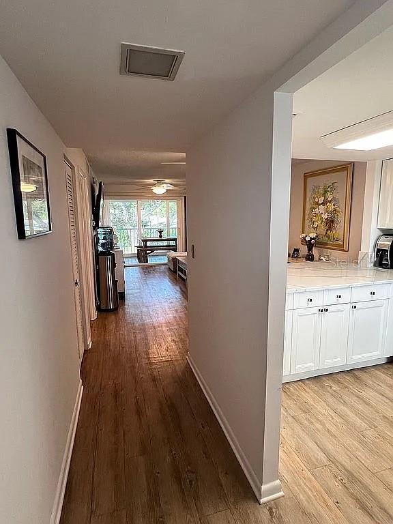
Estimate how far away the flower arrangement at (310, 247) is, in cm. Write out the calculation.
Endpoints: (310, 233), (310, 261)
Actual size ≈ 38.7 cm
Size in pixels = 261 - 233 = 28 px
Focal length ≈ 310 px
Distance = focal length * actual size / size in pixels = 310 * 38.7 / 28 = 428.5 cm
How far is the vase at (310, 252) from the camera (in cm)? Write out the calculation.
Endpoints: (311, 243), (309, 261)
Actual size ≈ 24.7 cm
Size in pixels = sqrt((311 - 309)^2 + (261 - 243)^2) = 18 px
Distance = focal length * actual size / size in pixels = 310 * 24.7 / 18 = 425.4 cm
